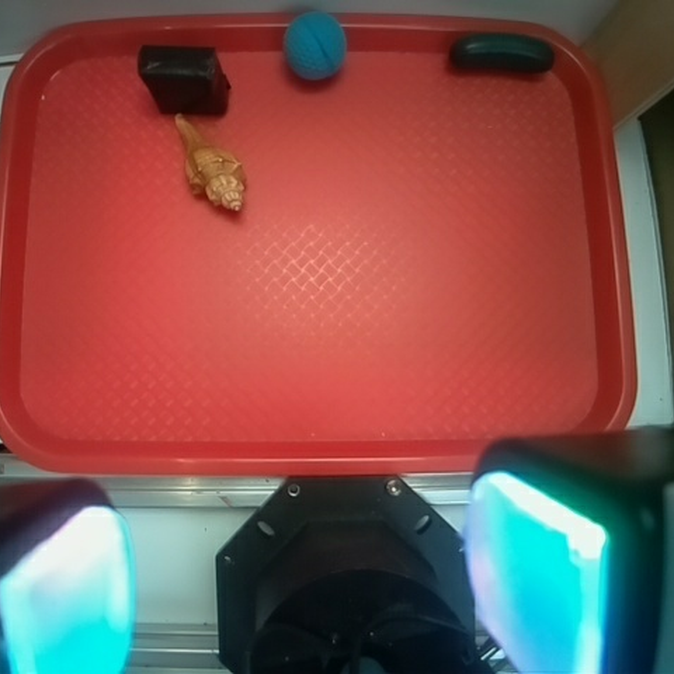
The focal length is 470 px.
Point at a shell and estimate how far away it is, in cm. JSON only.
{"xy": [212, 170], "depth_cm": 29.8}
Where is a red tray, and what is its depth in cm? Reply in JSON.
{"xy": [299, 350], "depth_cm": 30.2}
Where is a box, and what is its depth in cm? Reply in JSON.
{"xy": [183, 79], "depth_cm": 28.5}
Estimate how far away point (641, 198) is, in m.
0.33
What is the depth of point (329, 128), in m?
0.31
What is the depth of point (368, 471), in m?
0.29
